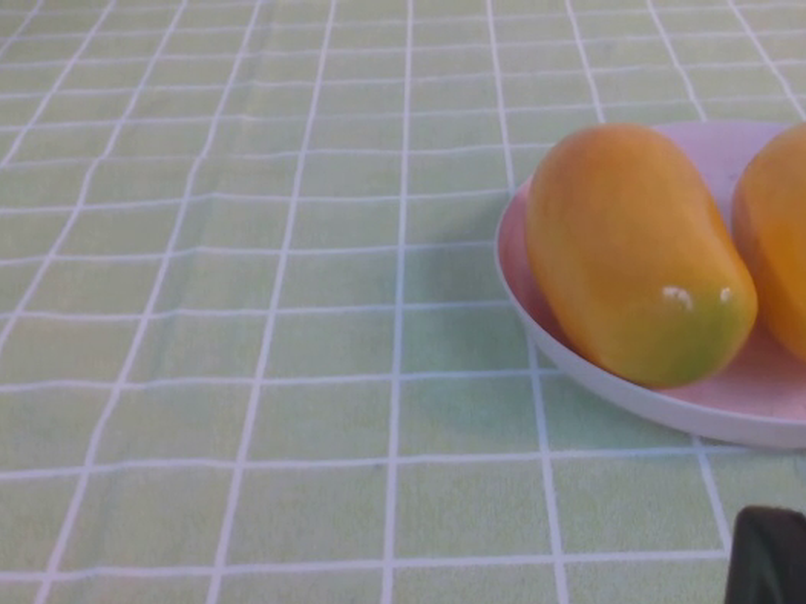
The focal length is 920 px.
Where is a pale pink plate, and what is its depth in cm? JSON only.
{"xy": [768, 399], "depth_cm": 30.1}
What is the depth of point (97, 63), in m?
0.533
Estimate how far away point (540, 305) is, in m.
0.327
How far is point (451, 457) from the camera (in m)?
0.291
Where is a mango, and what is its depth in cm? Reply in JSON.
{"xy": [639, 272], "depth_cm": 27.1}
